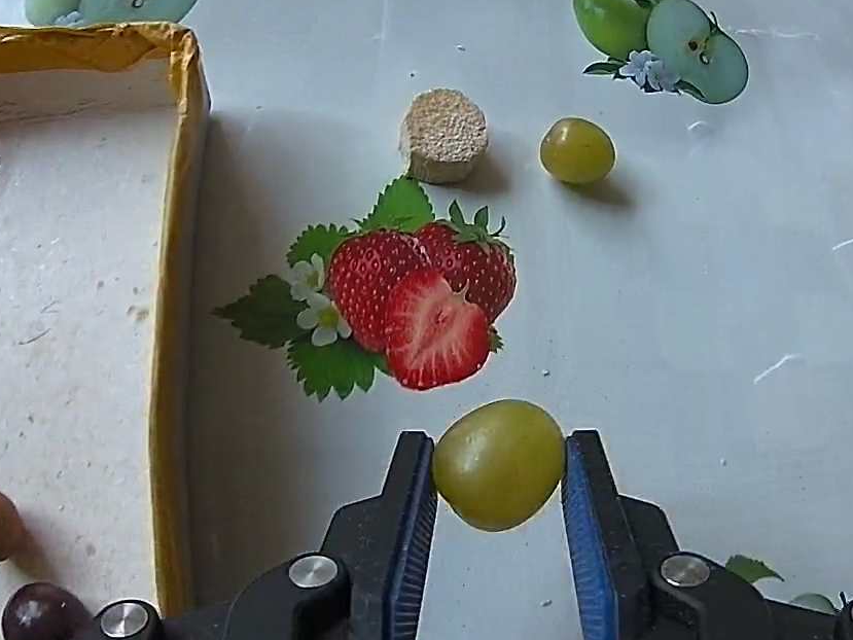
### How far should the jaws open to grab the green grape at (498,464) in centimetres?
2.5 centimetres.

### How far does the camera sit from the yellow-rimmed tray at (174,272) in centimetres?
14.8 centimetres.

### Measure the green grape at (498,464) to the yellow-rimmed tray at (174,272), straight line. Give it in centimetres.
9.9 centimetres.

